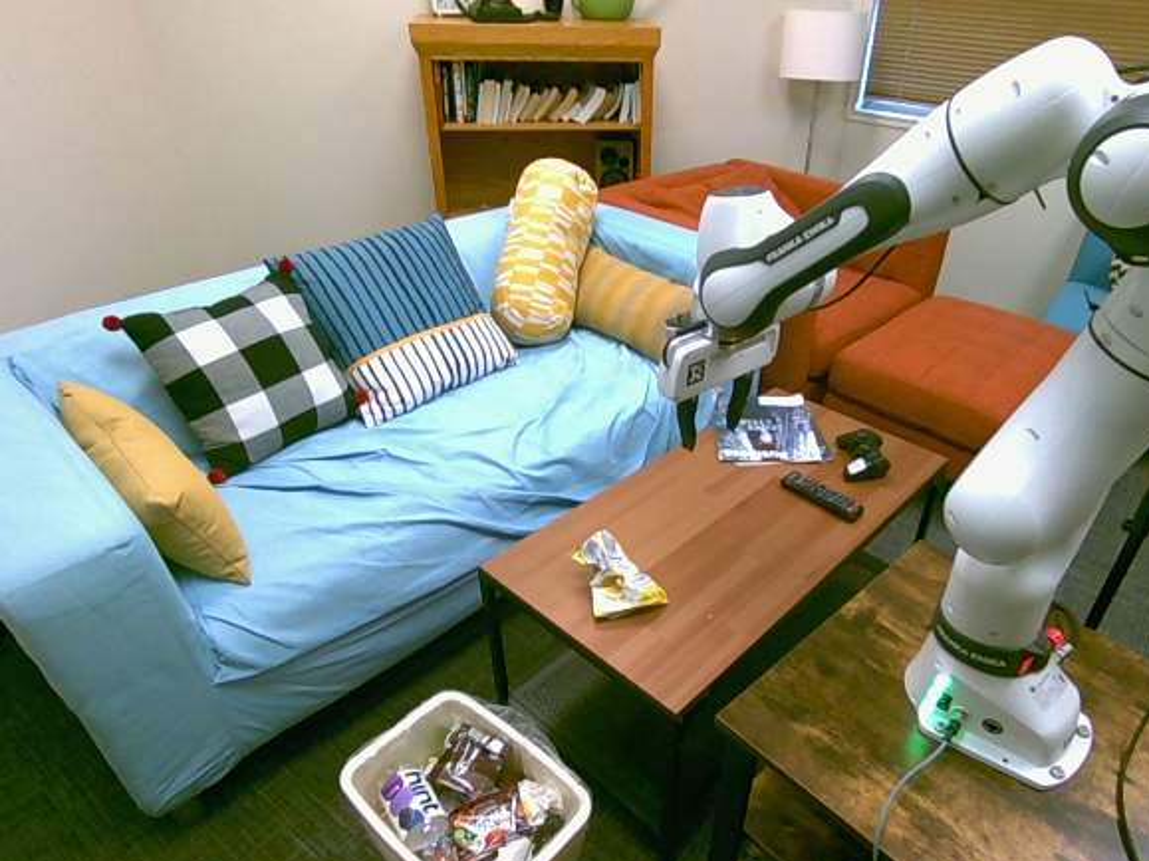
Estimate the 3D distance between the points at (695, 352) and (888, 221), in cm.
32.1
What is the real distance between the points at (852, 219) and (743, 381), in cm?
38.4
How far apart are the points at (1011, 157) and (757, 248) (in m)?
0.243
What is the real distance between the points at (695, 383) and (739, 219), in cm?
21.3
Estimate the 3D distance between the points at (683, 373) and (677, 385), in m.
0.017
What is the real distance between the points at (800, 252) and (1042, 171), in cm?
21.6
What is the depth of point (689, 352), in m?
0.984
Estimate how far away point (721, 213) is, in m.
0.910
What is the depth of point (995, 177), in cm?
68.0
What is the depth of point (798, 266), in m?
0.786
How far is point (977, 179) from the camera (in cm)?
69.3
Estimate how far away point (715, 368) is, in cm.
103.3
